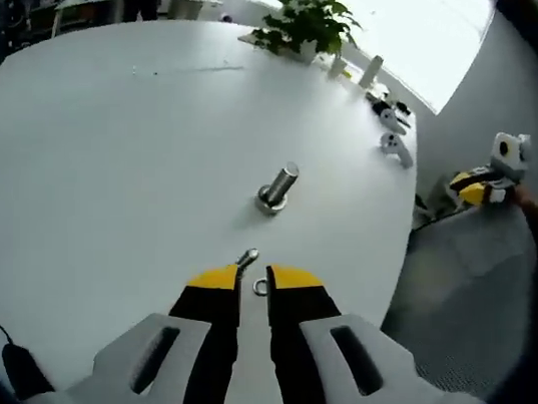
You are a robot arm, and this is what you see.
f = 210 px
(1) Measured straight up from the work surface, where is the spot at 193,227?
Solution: The spot at 193,227 is 0.0 inches above the work surface.
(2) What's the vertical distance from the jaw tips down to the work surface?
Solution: The tool tip's height over the work surface is 3.3 inches.
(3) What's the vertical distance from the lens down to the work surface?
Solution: The camera is 8.1 inches above the work surface.
